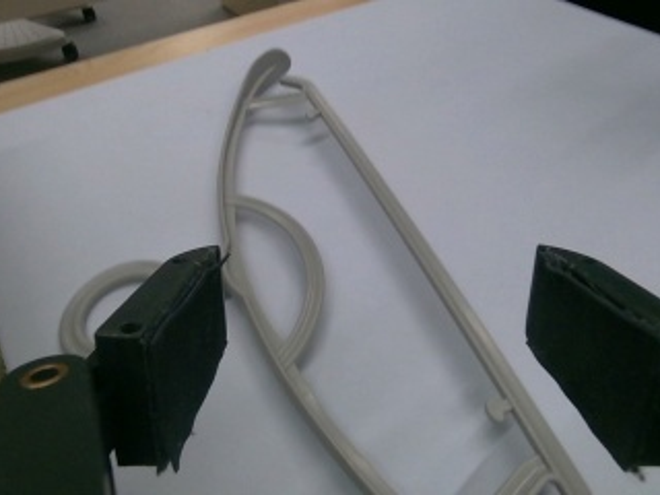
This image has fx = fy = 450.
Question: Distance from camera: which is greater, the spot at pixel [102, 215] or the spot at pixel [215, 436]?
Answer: the spot at pixel [102, 215]

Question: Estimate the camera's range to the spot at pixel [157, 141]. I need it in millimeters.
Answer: ~327 mm

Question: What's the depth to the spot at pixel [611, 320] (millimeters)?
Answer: ~75 mm

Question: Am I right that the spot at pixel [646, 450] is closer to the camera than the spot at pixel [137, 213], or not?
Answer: yes

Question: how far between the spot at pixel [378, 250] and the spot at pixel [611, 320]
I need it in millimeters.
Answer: ~188 mm

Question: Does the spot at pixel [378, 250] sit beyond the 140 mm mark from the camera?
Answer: yes

